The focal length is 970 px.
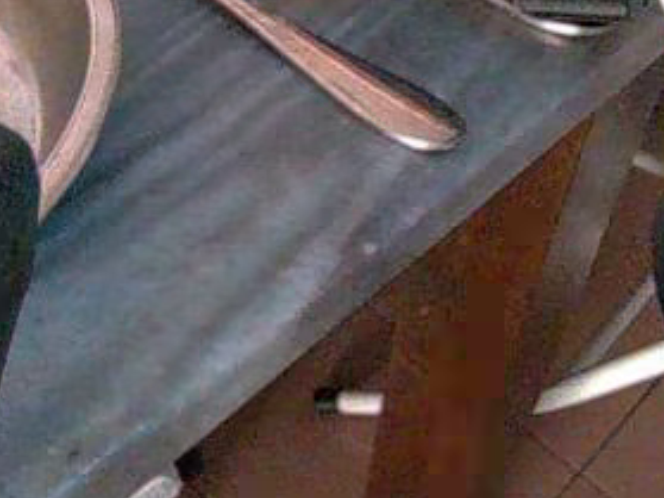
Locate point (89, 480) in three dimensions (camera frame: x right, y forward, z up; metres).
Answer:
(-0.039, 0.157, -0.036)

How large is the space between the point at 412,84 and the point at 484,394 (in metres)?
0.27

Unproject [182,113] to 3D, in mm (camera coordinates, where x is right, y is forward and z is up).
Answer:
(-33, 211, 30)

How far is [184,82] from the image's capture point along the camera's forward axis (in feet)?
0.71

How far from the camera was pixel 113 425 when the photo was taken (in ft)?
0.53

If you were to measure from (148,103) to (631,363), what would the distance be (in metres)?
0.67

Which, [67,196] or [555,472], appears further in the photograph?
[555,472]

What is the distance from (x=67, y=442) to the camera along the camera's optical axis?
15.9 cm

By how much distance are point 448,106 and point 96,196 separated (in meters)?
0.08

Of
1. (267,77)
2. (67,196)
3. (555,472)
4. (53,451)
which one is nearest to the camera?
(53,451)

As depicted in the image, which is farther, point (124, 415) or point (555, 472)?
point (555, 472)

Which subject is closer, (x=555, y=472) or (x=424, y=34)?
(x=424, y=34)

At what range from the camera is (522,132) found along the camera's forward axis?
21.5cm

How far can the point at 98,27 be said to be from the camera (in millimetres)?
188

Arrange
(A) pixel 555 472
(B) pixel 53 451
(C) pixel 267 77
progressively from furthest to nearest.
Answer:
(A) pixel 555 472 > (C) pixel 267 77 > (B) pixel 53 451

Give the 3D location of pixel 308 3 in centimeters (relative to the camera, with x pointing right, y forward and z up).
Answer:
(-0.6, 24.2, 6.3)

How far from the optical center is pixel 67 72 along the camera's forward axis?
19.5 cm

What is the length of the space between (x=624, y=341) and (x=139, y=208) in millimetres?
1010

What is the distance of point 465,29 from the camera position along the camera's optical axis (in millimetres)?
236

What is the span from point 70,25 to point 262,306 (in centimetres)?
7.5

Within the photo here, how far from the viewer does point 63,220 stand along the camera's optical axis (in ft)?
0.62

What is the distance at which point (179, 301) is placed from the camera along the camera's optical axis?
0.584 feet
